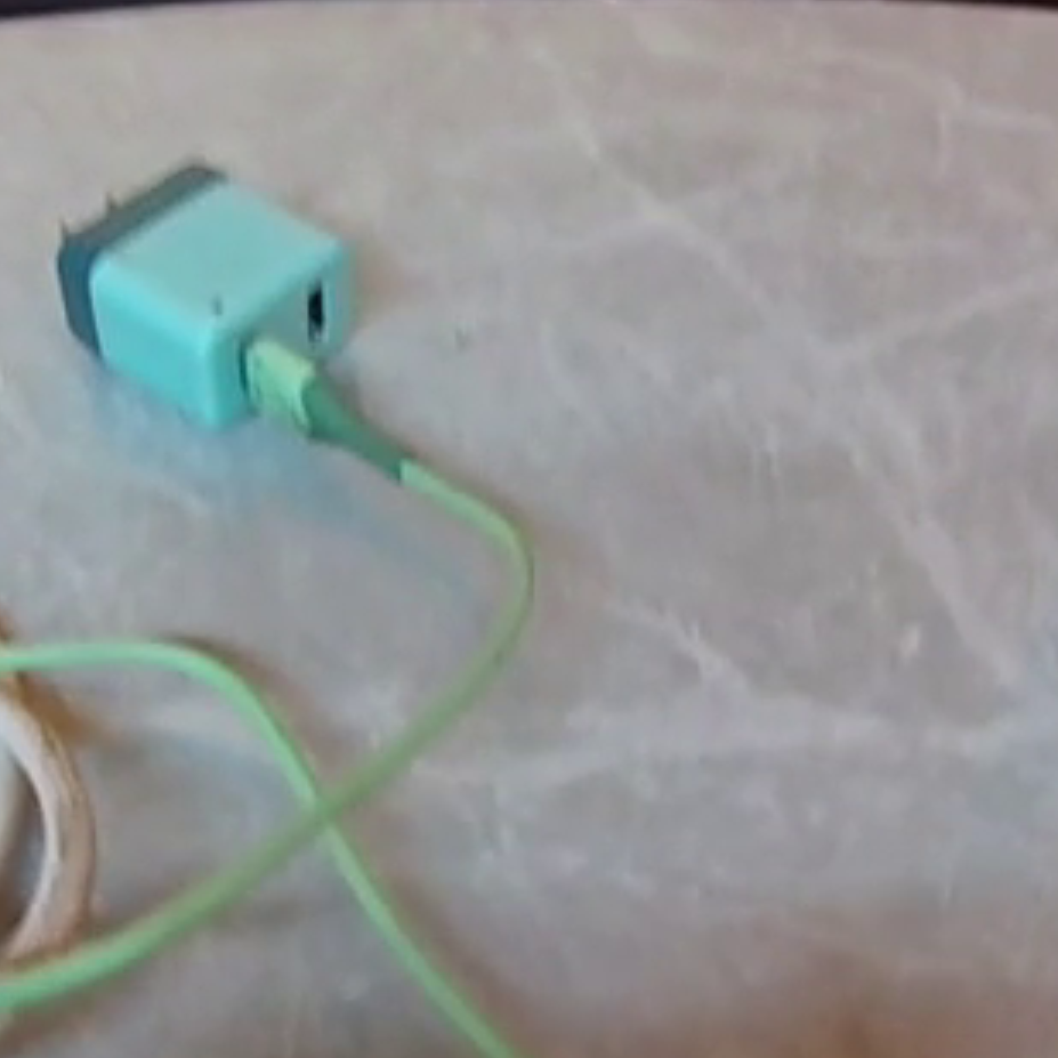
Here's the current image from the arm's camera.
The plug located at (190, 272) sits 0.261 meters from the camera.
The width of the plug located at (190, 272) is 0.051 meters.
